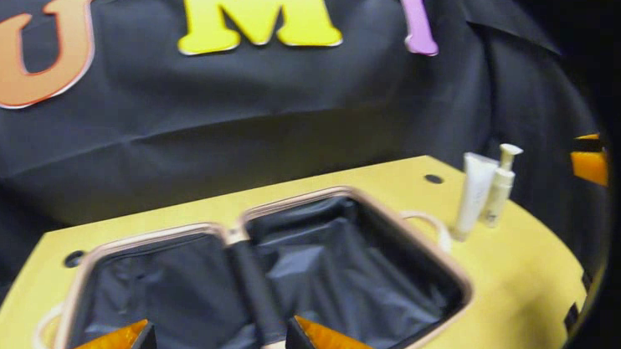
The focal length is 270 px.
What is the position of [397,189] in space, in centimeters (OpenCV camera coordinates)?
(19.7, 3.1, 56.9)

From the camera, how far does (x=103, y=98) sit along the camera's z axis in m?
0.35

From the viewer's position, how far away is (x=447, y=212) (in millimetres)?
488

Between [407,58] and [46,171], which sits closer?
[46,171]

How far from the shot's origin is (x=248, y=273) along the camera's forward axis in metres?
0.25

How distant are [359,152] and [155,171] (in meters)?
0.47

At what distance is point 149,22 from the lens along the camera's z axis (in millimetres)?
346

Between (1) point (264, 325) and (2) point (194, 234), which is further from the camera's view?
(2) point (194, 234)

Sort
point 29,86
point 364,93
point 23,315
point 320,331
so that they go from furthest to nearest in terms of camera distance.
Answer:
point 364,93, point 29,86, point 23,315, point 320,331

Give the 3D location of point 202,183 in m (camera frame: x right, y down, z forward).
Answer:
(-0.216, 0.018, 0.500)

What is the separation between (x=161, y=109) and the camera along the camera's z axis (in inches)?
16.22

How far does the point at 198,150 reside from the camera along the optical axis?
47.2cm

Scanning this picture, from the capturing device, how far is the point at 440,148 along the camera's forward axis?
796mm

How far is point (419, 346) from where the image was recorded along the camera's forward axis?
0.657ft

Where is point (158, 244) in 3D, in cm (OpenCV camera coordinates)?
(-19.8, 10.5, 29.7)

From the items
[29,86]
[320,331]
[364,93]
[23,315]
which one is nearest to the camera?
[320,331]

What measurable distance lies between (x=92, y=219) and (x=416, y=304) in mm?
612

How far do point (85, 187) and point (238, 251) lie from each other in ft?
1.22

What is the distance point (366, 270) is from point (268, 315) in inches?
7.08

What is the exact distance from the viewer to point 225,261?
0.29m

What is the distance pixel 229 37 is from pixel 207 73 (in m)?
0.09

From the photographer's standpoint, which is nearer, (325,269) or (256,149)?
(325,269)

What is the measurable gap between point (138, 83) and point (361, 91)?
1.515ft
